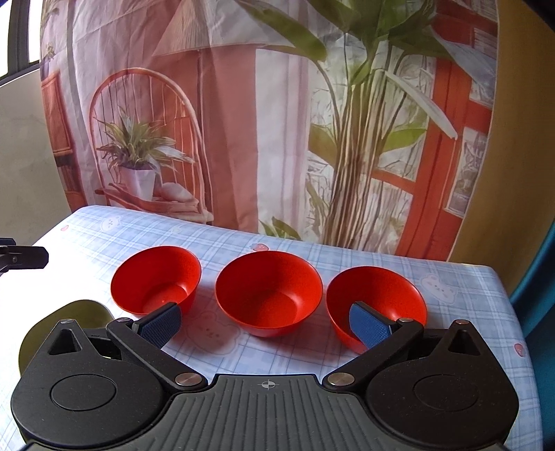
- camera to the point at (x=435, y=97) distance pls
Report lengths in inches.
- 11.4 inches
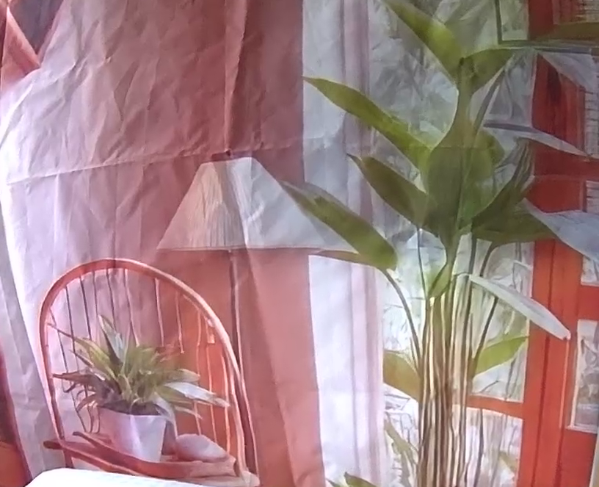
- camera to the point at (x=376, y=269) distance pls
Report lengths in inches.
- 28.2 inches
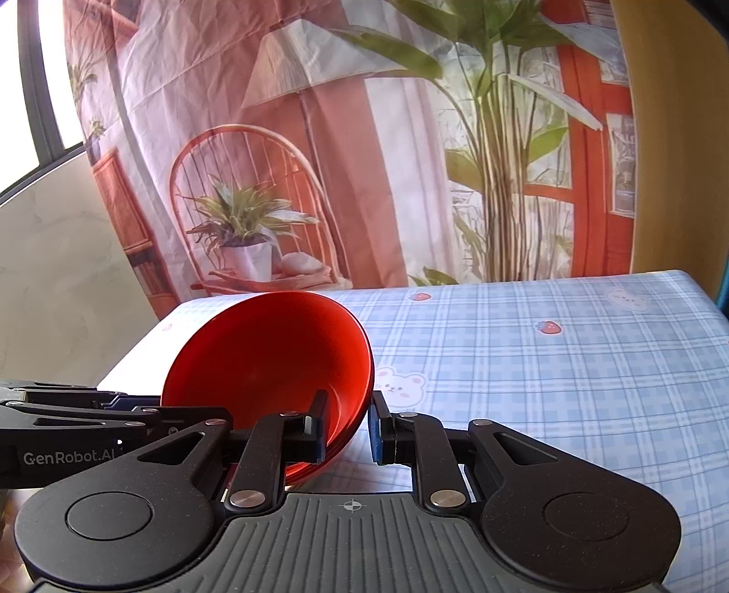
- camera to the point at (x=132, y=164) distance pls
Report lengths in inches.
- 27.1 inches
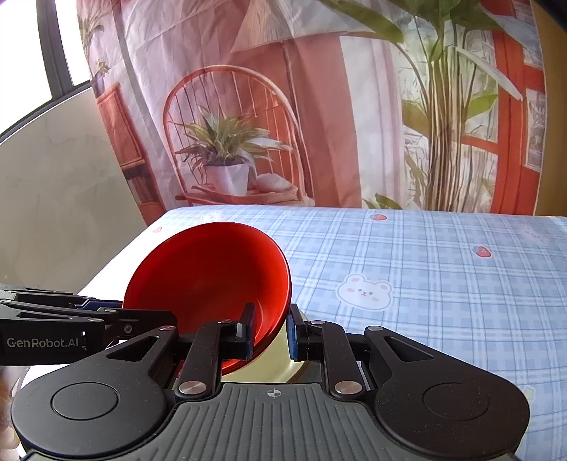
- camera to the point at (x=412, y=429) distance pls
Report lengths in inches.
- 1.5 inches
